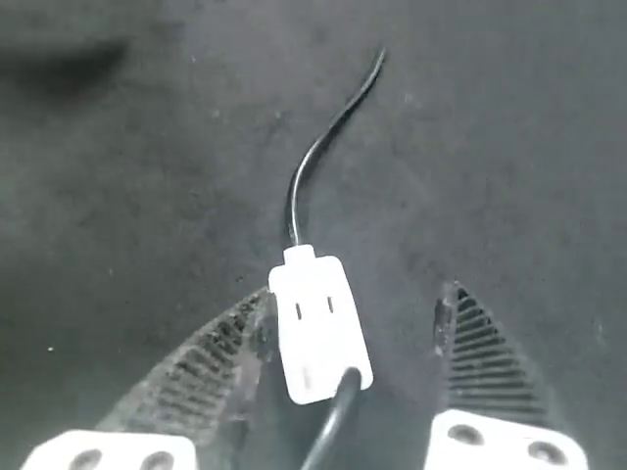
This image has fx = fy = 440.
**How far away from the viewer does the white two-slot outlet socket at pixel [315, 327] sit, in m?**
0.158 meters

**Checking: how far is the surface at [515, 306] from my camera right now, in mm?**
200 millimeters

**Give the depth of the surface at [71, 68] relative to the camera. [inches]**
7.7 inches

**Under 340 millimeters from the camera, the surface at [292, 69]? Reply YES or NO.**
YES

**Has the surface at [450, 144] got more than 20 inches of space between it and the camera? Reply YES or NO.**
NO

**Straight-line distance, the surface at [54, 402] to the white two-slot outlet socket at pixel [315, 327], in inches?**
3.7 inches

